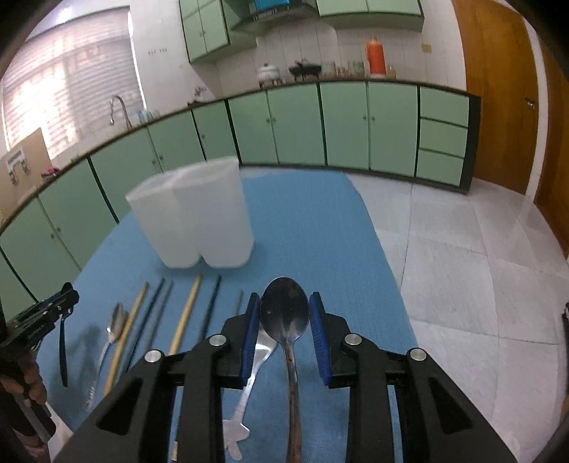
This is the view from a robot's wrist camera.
- Distance of the point at <198, 108> from the lens? Answer in a sentence.
- From where the picture was taken, the point at <198, 108> is about 5.0 feet away.
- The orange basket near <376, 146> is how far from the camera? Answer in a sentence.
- This image doesn't seem to have an orange basket in it.
